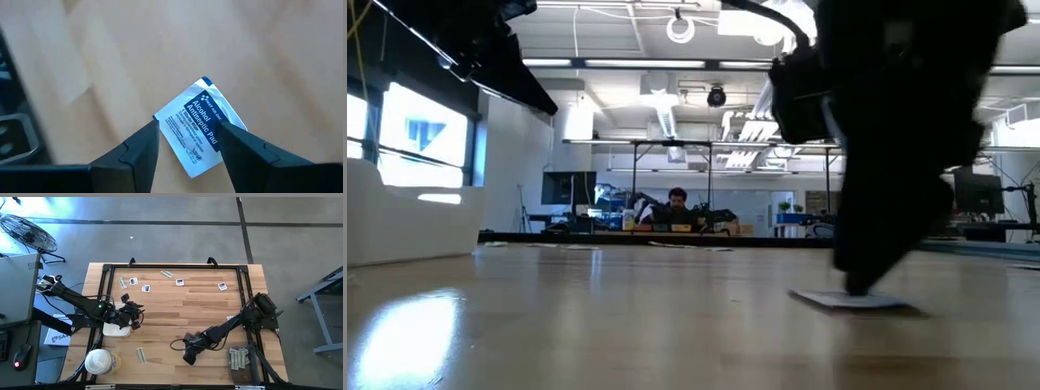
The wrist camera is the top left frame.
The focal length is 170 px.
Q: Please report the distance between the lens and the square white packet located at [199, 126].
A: Maybe 4.2 inches.
